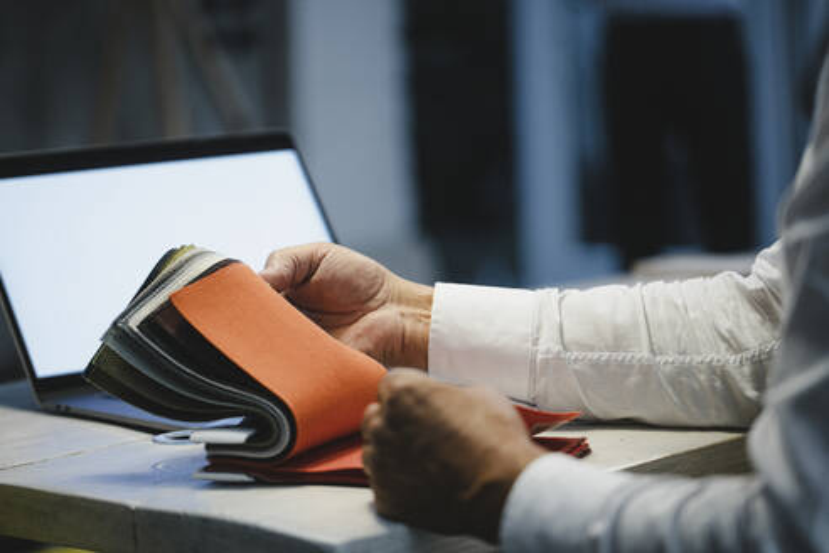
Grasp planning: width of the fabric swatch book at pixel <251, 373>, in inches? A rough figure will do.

5 in wide.

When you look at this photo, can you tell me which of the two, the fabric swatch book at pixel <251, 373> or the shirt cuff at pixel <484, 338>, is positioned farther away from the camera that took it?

Looks like the shirt cuff.

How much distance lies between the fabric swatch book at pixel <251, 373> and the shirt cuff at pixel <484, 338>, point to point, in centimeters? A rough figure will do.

Around 22 cm.

